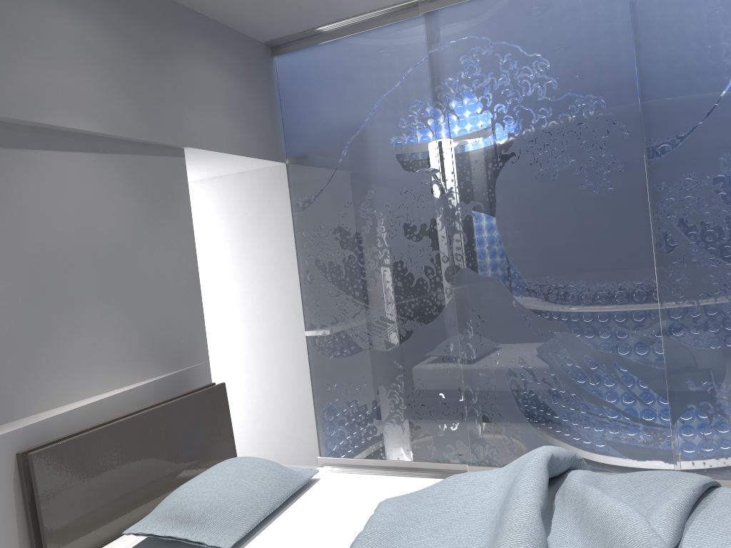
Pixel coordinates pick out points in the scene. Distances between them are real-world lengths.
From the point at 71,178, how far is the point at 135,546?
146 cm

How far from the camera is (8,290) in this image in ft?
7.60

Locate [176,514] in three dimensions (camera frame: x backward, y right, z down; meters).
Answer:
(-2.20, -0.66, 0.84)

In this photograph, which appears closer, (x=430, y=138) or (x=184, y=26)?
(x=184, y=26)

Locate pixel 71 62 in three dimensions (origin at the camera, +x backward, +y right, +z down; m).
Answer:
(-2.59, -1.20, -0.87)

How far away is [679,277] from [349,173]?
192 centimetres

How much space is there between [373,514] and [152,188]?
6.03 feet

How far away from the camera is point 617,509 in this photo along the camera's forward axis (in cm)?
177

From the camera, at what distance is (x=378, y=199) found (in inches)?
150

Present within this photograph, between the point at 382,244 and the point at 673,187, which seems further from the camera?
the point at 382,244

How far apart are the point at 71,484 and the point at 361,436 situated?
206 cm

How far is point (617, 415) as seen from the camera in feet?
10.8

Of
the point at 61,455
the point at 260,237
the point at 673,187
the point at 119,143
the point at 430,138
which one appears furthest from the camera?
the point at 260,237

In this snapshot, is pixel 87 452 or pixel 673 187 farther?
pixel 673 187

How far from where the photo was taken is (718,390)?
307 centimetres

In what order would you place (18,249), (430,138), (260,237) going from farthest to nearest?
(260,237)
(430,138)
(18,249)

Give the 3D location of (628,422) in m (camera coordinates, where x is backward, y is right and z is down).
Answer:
(-3.28, 1.36, 0.77)

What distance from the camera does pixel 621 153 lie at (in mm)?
3199

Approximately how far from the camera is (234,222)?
432 cm

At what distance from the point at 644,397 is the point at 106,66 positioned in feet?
9.93

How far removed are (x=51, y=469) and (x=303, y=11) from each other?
2648 millimetres

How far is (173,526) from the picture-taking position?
7.16 ft

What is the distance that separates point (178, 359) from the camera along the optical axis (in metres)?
3.07
